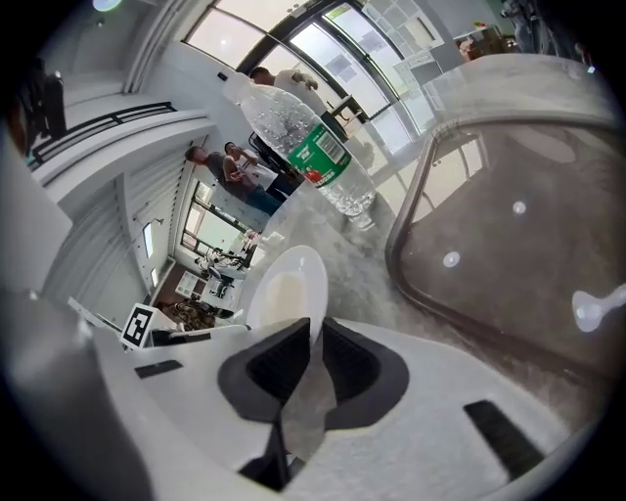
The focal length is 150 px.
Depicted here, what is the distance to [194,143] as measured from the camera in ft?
7.367

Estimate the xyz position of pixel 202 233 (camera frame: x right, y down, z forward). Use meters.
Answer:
(-3.437, -0.366, 3.934)

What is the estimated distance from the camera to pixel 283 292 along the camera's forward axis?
0.499ft

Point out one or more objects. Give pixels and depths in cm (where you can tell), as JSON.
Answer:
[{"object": "tray", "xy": [508, 226]}, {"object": "plate", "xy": [289, 289], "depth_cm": 14.9}]

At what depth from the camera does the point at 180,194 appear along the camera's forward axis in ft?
9.651

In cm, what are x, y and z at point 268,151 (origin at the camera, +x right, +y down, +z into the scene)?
(-81.8, -169.8, 233.6)

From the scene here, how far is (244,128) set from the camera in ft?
7.394

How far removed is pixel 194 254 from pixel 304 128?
5763 millimetres

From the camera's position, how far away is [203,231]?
3897 mm

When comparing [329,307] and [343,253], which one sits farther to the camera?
[343,253]

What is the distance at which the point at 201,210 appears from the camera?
11.599 feet

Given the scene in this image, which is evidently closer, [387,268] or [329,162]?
[387,268]

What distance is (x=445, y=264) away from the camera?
0.093 metres

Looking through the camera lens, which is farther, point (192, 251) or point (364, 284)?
point (192, 251)

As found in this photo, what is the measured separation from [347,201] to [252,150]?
3155 millimetres

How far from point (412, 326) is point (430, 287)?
3.3 centimetres

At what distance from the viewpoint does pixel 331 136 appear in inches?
5.55

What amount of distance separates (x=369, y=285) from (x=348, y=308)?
32mm
